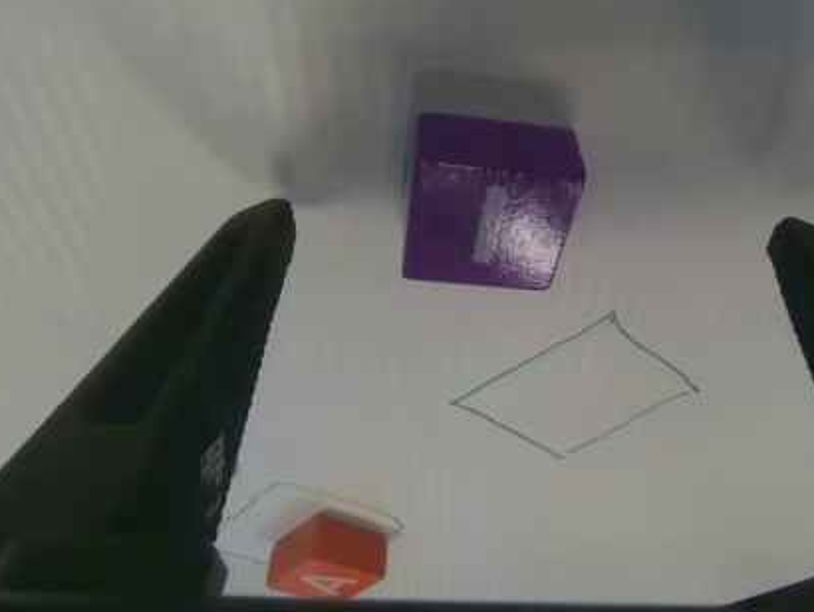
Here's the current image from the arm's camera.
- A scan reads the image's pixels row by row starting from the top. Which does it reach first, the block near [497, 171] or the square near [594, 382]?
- the block
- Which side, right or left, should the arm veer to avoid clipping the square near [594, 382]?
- left
